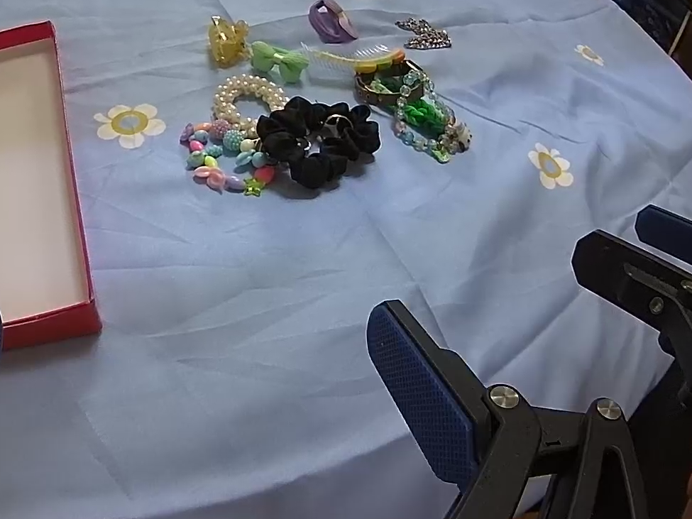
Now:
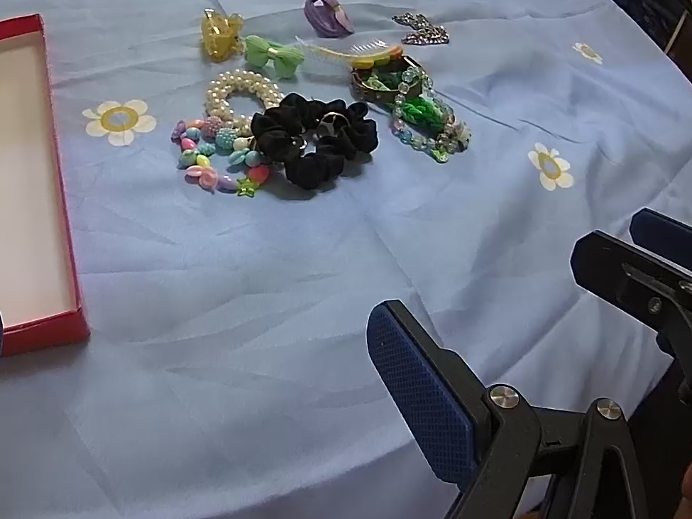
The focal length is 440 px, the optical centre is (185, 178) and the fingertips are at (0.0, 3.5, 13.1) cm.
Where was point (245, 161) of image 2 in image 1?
[251, 162]
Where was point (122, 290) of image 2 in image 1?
[133, 285]
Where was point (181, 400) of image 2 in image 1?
[190, 389]
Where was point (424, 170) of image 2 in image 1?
[426, 170]
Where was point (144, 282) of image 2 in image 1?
[154, 277]
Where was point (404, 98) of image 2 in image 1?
[405, 100]
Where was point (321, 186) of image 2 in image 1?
[324, 185]
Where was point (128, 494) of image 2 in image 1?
[138, 481]
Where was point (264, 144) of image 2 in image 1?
[269, 145]
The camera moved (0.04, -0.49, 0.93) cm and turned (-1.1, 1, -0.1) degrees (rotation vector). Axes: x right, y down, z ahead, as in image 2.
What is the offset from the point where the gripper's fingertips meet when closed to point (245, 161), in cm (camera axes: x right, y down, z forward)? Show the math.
In image 1: (251, 162)
Lens distortion: small
Without the rotation = (251, 162) rotated by (1.1, -1, 0.1) degrees = (243, 154)
Parallax in y = 154 − 161 = -7 px, too small to triangulate
Depth ≈ 26.2 cm
Right of the camera = (x − centre x) × depth / focal length = (245 − 185) × 26.2 / 440 = 3.6 cm
Down from the camera = (y − centre y) × depth / focal length = (161 − 178) × 26.2 / 440 = -1.0 cm
From the fingertips = (right, down, depth) − fingertips = (3.6, -1.0, 26.2) − (0.0, 3.5, 13.1) = (3.6, -4.5, 13.1) cm
Is that point where the fingertips would close? no
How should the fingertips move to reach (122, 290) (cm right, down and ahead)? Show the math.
In image 1: (133, 285)
Lens distortion: small
Without the rotation = (133, 285) rotated by (1.1, -1, 0.1) degrees = (125, 276)
Parallax in y = 276 − 290 = -14 px
Pixels from centre = 276 − 178 = 98 px
Depth = (focal length × move down − pixels from centre × move ahead) / parallax = (440 × (-0.49) − 98 × 0.93) / (-14) = (-215.6 − 91.14) / (-14) = -306.74 / (-14) = 21.9 cm
Right of the camera = (x − centre x) × depth / focal length = (122 − 185) × 21.9 / 440 = -3.1 cm
Down from the camera = (y − centre y) × depth / focal length = (290 − 178) × 21.9 / 440 = 5.6 cm
From the fingertips = (right, down, depth) − fingertips = (-3.1, 5.6, 21.9) − (0.0, 3.5, 13.1) = (-3.1, 2.1, 8.8) cm
Is that point where the fingertips would close? no
